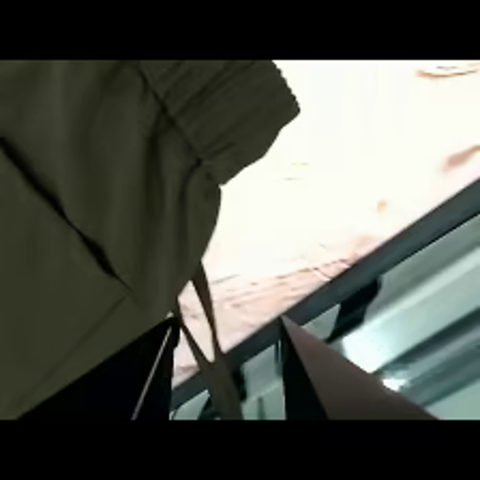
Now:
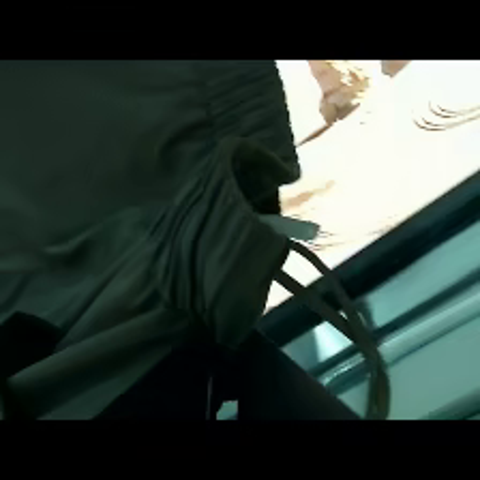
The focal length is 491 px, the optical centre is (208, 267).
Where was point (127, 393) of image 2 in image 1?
on the gripper
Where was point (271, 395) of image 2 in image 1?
on the gripper
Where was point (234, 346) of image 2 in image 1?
on the gripper
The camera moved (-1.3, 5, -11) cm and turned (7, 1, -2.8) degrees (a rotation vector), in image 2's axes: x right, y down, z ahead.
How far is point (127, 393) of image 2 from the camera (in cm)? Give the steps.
In image 1: it moves with the camera, so can't triangulate
Depth by eye ≈ 11.0 cm
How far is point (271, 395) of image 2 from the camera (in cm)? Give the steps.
In image 1: it moves with the camera, so can't triangulate
Depth by eye ≈ 11.0 cm
